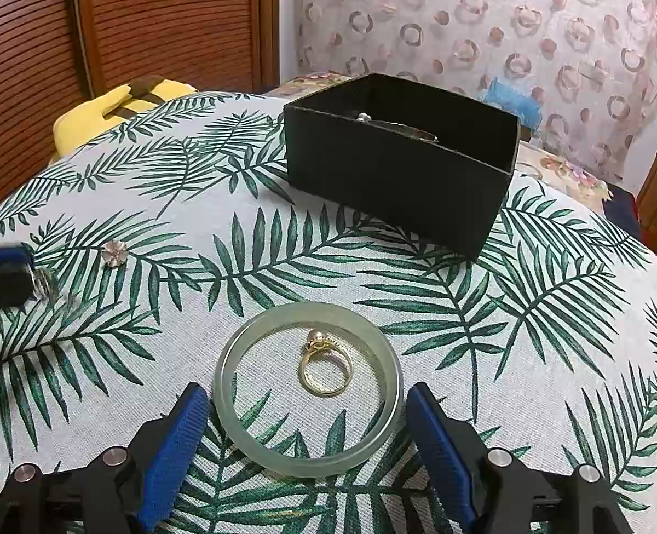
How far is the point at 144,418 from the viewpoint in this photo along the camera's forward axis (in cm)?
10.7

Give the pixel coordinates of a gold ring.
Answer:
[325,368]

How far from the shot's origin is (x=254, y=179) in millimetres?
223

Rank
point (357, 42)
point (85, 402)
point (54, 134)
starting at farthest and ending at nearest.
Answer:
1. point (357, 42)
2. point (54, 134)
3. point (85, 402)

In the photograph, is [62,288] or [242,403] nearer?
[242,403]

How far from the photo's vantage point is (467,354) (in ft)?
0.445

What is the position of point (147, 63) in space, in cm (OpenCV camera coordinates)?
(-50.2, -61.0, 74.3)

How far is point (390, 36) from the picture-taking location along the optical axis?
1654 mm

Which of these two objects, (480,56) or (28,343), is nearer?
(28,343)

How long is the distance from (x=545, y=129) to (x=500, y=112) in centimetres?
189.4

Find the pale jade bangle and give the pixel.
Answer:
(309, 390)

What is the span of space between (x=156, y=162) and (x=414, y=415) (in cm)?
26.3

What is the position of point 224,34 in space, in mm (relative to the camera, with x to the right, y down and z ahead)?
(-345, -839, 947)

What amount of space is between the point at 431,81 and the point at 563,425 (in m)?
2.077

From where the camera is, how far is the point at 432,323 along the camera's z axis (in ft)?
0.480

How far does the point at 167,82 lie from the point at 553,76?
1.894 meters

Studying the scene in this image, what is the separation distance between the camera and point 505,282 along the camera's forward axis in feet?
0.549

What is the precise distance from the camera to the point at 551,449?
10.3 centimetres

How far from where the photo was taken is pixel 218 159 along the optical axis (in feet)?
0.810
